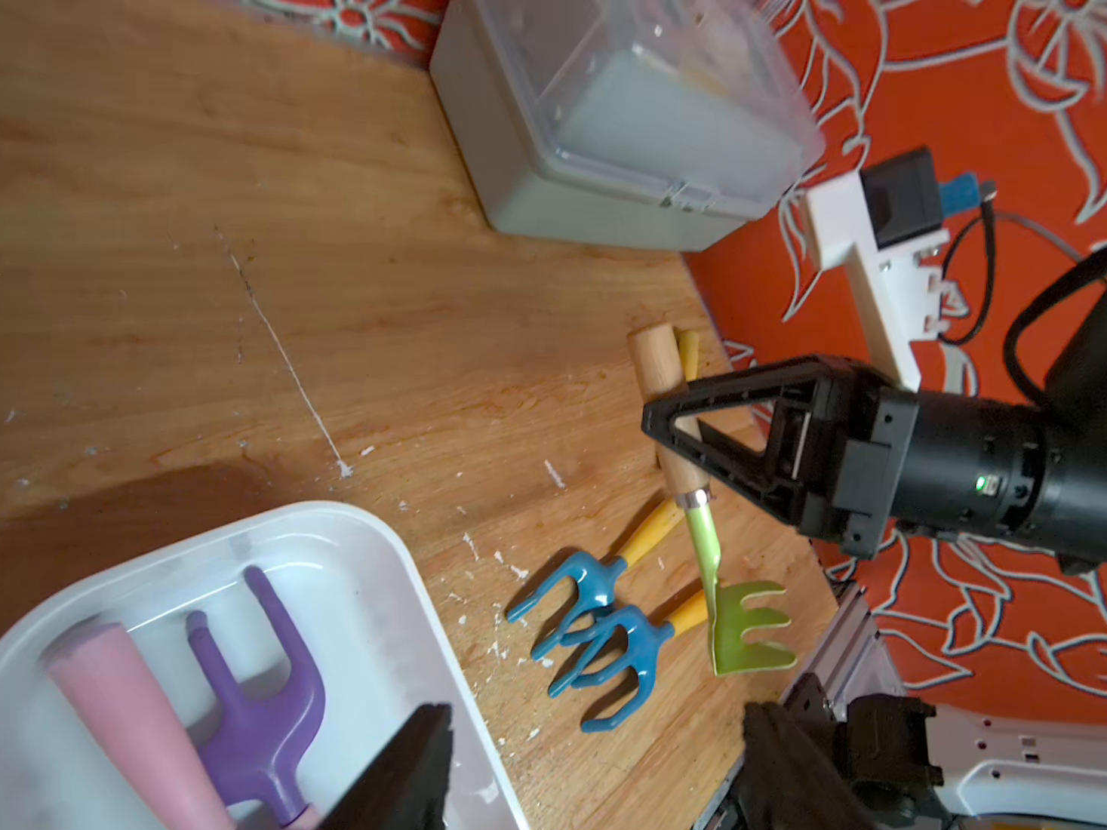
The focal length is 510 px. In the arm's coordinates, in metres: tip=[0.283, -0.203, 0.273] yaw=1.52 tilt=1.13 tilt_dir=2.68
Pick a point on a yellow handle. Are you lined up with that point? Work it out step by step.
Yellow handle: at (641, 548)
Where the gripper would land if lowered straight down: (293, 735)
Error right in the image ≈ 0.258 m
Error up in the image ≈ 0.140 m
Image right, in the arm's axes = (cos(yaw), sin(yaw)) = (cos(1.52), sin(1.52)) = (0.051, 0.999)
Image up, in the arm's axes = (-sin(yaw), cos(yaw)) = (-0.999, 0.051)
Move = error right · image right + error up · image up = 0.258 · (0.051, 0.999) + 0.140 · (-0.999, 0.051) = (-0.127, 0.265) m
New position = tip + move = (0.283, -0.203) + (-0.127, 0.265) = (0.156, 0.062) m
Distance to move = √((-0.127)² + 0.265²) = 0.294 m
Lined up (within 0.02 m)? 0.294 ≥ 0.02, so no
